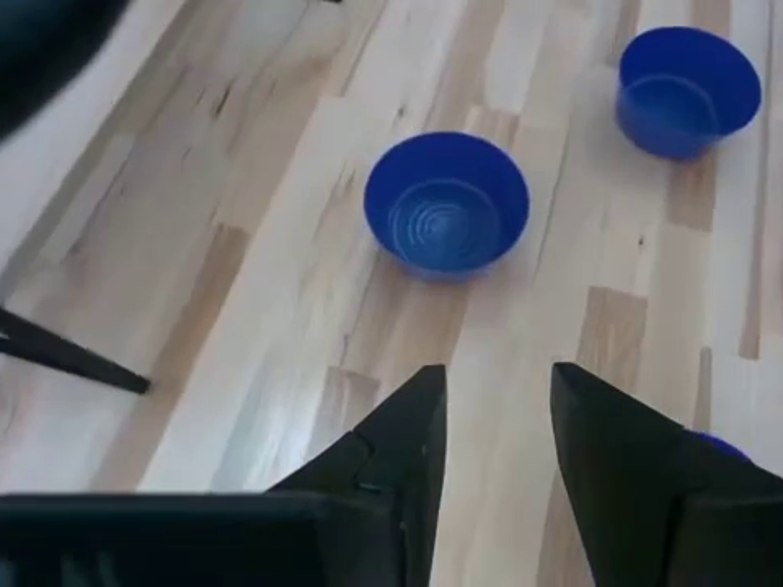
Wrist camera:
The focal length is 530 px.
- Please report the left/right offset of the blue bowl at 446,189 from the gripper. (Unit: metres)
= left by 0.019
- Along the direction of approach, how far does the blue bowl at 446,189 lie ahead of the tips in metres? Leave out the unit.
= 0.352
